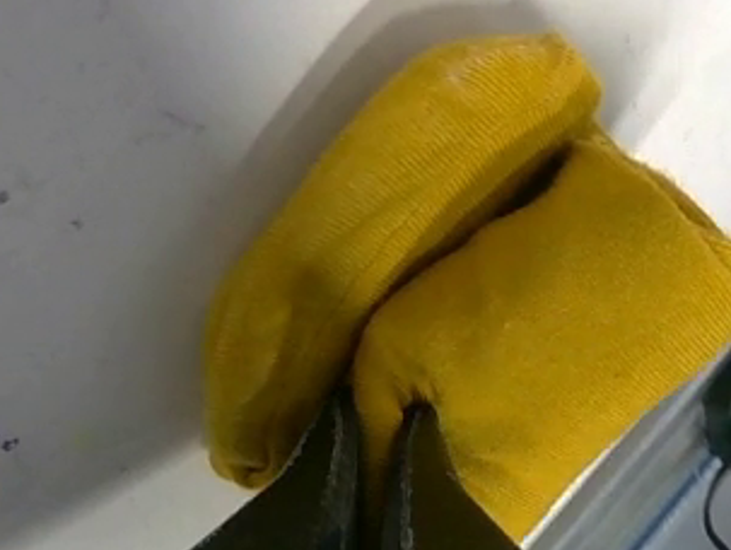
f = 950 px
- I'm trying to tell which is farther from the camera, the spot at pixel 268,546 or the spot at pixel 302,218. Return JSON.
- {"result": "spot at pixel 302,218"}
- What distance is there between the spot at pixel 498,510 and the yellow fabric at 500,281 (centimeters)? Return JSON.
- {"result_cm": 4}
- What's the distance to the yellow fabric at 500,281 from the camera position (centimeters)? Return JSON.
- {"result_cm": 14}
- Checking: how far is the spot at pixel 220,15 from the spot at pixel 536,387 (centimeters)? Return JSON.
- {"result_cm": 7}
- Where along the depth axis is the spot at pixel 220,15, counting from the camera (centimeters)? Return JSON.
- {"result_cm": 11}
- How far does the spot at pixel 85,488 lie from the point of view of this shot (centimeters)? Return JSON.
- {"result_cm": 13}
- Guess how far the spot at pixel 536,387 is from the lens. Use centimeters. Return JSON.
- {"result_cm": 14}
